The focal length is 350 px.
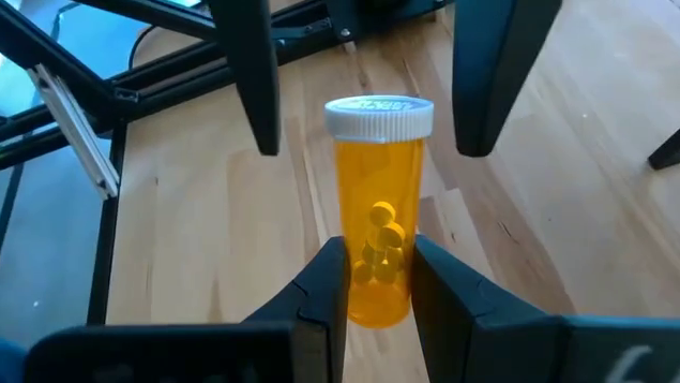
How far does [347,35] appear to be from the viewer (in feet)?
1.237

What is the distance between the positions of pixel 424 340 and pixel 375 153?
4.8 cm

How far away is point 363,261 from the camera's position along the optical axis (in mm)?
97

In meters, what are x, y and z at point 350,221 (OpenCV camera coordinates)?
(0.003, 0.008, 0.097)

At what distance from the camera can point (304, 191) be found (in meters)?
0.338

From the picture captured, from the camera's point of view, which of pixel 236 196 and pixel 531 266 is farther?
pixel 236 196

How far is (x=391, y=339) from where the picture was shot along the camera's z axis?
0.263m

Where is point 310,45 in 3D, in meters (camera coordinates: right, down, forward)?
(-0.035, -0.169, 0.403)

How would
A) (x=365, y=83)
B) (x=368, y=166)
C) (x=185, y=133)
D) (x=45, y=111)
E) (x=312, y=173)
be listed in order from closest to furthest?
(x=368, y=166) < (x=312, y=173) < (x=365, y=83) < (x=185, y=133) < (x=45, y=111)

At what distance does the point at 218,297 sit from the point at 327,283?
0.275 meters

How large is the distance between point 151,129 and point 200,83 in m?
0.084

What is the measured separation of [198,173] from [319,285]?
34.8cm

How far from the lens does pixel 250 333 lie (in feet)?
0.114

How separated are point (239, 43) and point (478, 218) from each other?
25.3cm

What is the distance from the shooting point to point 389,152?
0.283 feet

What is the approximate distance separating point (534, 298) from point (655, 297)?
76 millimetres

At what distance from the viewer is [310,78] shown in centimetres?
39.7

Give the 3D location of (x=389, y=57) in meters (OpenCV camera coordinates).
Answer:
(0.054, -0.147, 0.379)

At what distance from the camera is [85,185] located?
42.3 centimetres

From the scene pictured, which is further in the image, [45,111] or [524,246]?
[45,111]

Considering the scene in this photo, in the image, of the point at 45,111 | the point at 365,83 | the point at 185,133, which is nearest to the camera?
the point at 365,83

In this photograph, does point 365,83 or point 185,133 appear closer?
point 365,83

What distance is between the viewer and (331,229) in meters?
0.314
